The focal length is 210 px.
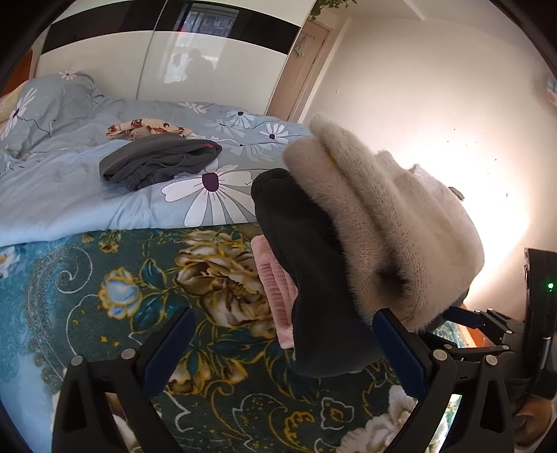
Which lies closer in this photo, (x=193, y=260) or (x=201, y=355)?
(x=201, y=355)

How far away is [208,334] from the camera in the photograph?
0.24 meters

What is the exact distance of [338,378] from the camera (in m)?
0.24

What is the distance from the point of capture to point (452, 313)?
6.92 inches

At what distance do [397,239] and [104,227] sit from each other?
15.51 inches

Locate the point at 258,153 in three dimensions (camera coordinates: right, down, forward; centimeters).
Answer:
(-6.1, -24.5, 53.5)

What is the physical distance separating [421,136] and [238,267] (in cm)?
188.5

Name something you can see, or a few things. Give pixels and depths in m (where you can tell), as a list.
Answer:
- white wardrobe (209,70): 1.042 m
- patterned cloth (146,127): 0.439 m
- pale blue flowered duvet (70,195)
- pink ribbed garment (275,289): 0.279 m
- teal floral blanket (104,279): 0.226 m
- folded grey garment (160,162): 0.313 m

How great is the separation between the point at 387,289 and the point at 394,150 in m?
2.02

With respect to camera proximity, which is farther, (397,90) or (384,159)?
(397,90)

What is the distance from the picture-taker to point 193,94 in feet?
3.72

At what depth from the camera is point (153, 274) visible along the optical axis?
267 millimetres

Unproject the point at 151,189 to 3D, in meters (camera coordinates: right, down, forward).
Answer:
(-0.220, -0.093, 0.306)

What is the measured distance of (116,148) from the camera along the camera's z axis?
36.7 cm

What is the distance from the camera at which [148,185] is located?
0.31 meters

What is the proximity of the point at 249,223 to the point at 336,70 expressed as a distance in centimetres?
293.8

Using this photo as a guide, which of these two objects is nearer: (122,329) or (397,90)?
(122,329)

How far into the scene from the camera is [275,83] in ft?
4.24
